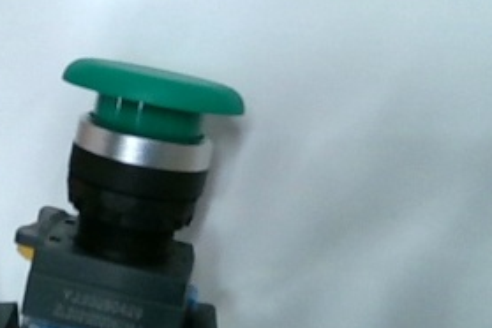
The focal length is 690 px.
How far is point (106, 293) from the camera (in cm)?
13.9
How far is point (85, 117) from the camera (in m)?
0.152
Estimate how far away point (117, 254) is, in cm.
14.4
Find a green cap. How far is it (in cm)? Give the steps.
Location: (145, 101)
Edge pixels: (144, 137), (157, 70)
Span in the image = √((157 − 144)² + (137 − 70)²) = 68 px
Actual span ≈ 1.5 cm
Depth = focal length × actual span / span in the image = 690 × 1.5 / 68 = 15.2 cm
